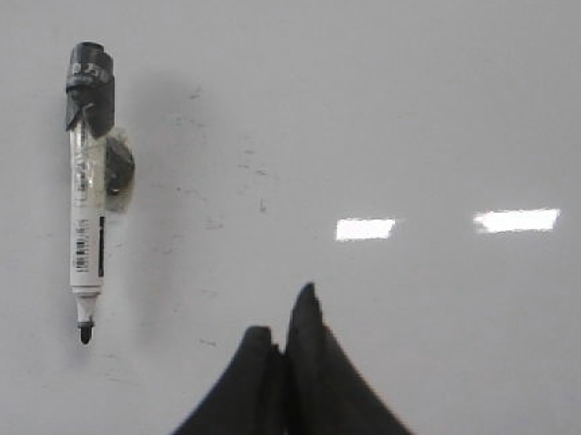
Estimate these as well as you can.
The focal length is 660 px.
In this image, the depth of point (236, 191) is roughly 32.4 cm.
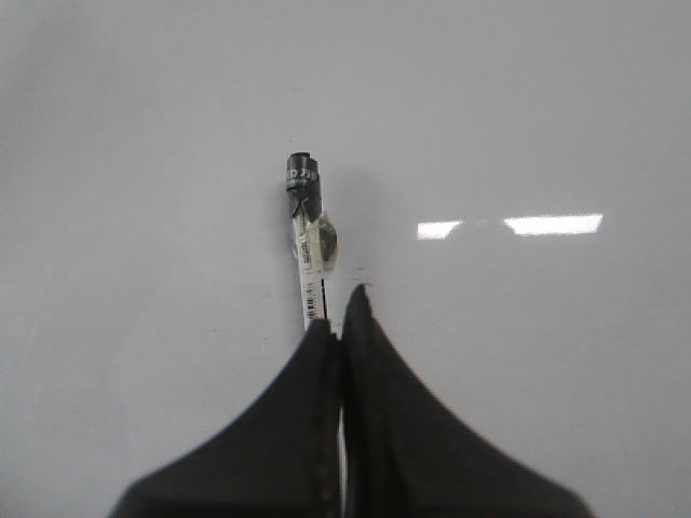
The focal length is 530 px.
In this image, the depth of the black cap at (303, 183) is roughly 32.3 cm.
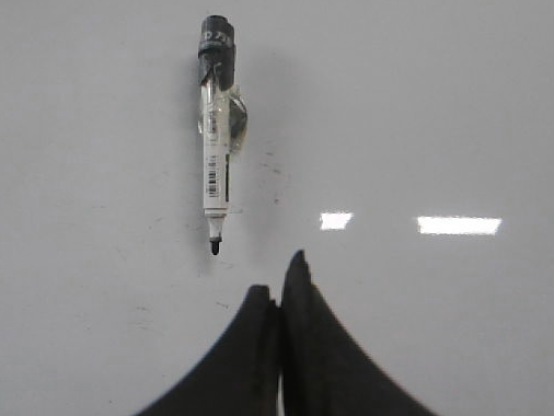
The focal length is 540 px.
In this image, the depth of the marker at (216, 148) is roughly 30.6 cm.
